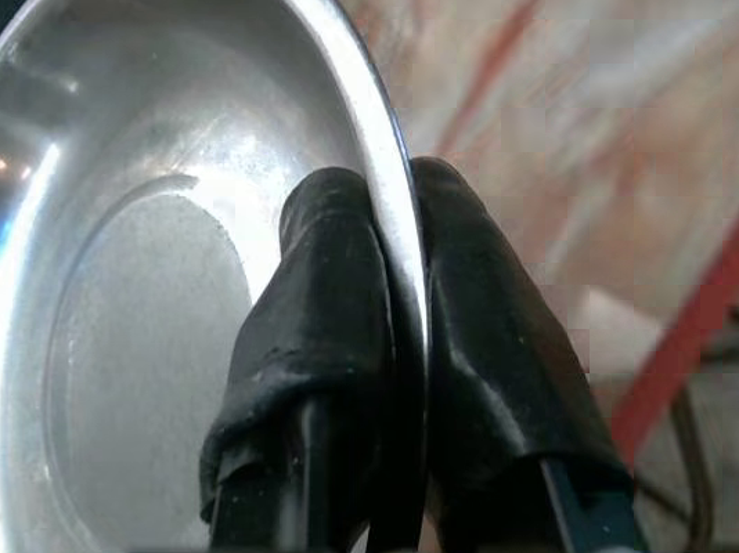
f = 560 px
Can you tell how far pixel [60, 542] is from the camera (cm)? approximately 15.7 centimetres
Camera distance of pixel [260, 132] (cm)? approximately 13.0 centimetres
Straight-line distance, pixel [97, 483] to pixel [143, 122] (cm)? approximately 10.1 centimetres
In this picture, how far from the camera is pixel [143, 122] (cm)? approximately 16.0 centimetres
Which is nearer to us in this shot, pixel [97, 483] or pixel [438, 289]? pixel [438, 289]
